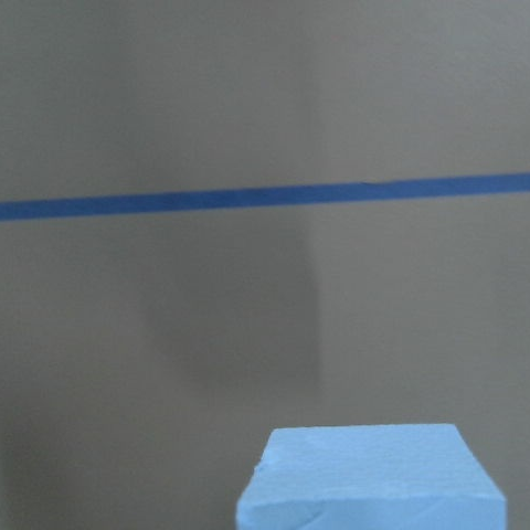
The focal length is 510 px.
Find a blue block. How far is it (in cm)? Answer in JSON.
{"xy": [443, 496], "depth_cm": 12.2}
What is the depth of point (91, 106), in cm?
27.0
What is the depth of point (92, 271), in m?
0.273
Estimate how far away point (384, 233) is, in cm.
26.8
